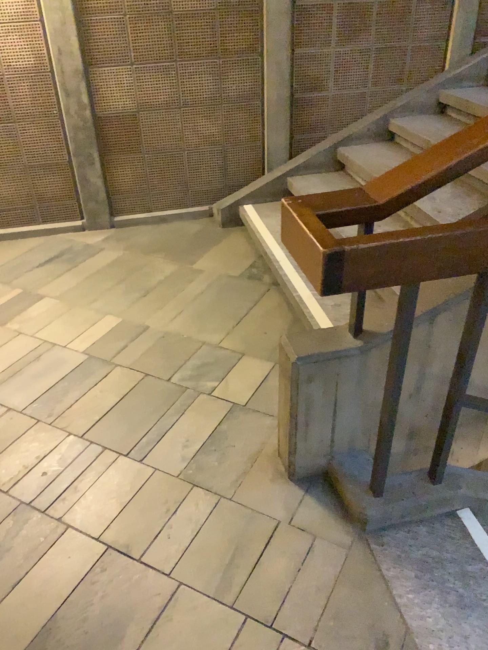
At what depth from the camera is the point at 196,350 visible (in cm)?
241

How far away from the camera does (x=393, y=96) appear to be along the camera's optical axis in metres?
3.52

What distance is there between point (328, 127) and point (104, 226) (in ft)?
5.23

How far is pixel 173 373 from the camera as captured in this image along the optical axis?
7.48 feet

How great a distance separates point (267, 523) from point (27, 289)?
1943mm

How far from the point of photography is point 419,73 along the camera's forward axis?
3506mm

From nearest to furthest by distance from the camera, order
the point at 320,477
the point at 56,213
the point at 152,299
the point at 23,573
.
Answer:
the point at 23,573 → the point at 320,477 → the point at 152,299 → the point at 56,213

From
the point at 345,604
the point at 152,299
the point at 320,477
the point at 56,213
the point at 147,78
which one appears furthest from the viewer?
the point at 56,213

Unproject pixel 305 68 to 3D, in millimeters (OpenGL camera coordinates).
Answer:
(381, 1530, -3324)

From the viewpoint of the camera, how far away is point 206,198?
142 inches

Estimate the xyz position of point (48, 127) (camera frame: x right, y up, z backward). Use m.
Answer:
(-1.14, 1.12, -3.18)

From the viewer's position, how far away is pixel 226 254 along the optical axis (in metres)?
3.21

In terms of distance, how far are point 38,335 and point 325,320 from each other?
4.42ft

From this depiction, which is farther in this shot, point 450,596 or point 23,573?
point 23,573

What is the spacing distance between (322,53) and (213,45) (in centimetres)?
68

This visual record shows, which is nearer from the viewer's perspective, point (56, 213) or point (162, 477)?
point (162, 477)

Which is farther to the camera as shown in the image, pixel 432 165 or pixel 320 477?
pixel 320 477

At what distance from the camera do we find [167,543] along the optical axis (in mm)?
1598

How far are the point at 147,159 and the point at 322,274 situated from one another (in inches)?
99.4

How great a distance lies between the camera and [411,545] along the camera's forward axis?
157 centimetres

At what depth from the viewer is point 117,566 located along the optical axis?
1540 mm

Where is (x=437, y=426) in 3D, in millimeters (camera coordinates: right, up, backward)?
(625, -350, -1745)

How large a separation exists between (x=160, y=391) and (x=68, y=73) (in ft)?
6.55
